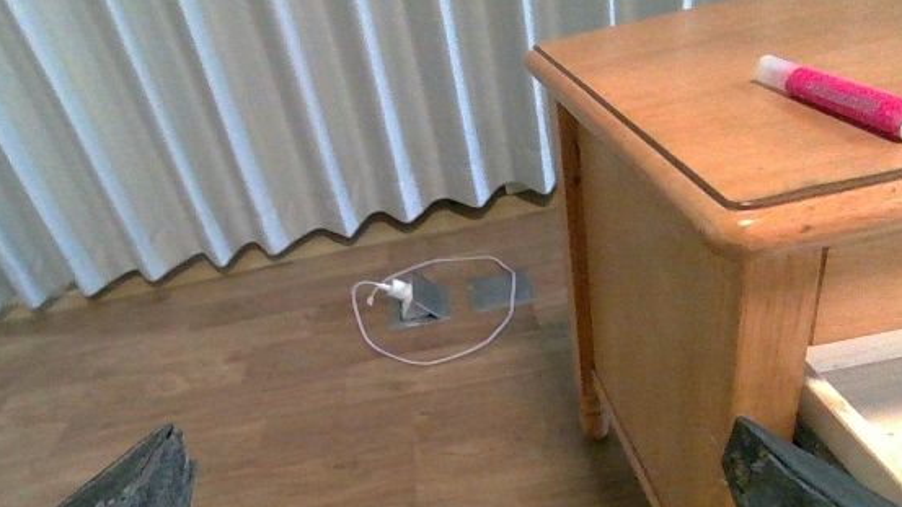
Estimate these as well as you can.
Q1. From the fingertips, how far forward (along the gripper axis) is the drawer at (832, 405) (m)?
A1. 0.193

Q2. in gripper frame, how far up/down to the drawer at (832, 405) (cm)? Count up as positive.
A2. -13.8

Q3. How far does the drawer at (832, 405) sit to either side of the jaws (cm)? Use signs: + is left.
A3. -22.6

